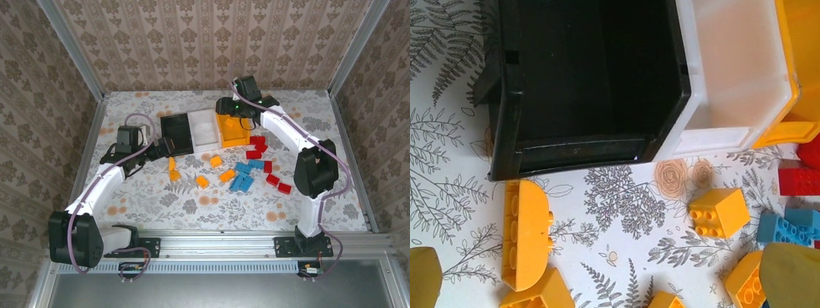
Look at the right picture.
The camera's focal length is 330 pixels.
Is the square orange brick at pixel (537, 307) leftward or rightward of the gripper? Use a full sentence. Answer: From the hand's current position, the square orange brick at pixel (537, 307) is to the left.
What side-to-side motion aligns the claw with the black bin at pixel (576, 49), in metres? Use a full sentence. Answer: I need to move sideways to line up with the black bin at pixel (576, 49), and the move is 0.017 m to the left.
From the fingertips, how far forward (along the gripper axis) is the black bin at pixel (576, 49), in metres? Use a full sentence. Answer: The black bin at pixel (576, 49) lies ahead of the gripper tips, along the gripper axis, by 0.197 m.
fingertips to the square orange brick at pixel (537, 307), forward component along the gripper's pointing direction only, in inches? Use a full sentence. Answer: The fingertips would draw even with the square orange brick at pixel (537, 307) after a forward move of 2.5 in.
